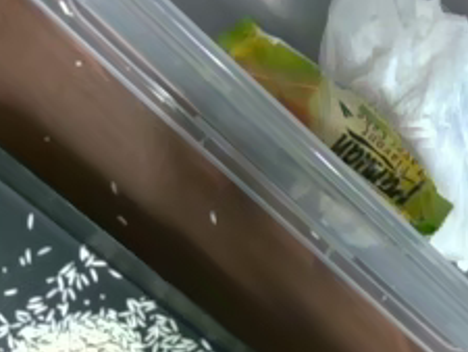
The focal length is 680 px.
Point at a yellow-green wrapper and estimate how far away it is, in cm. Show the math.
Pixel: (333, 111)
Opposite edges: (240, 25), (443, 215)
Span in the image = √((443 - 240)² + (215 - 25)²) = 278 px
Physical span ≈ 13.0 cm
Depth = focal length · physical span / span in the image = 680 · 13.0 / 278 = 31.8 cm
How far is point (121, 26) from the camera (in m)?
0.309
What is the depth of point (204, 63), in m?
0.233
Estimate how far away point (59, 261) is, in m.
0.314
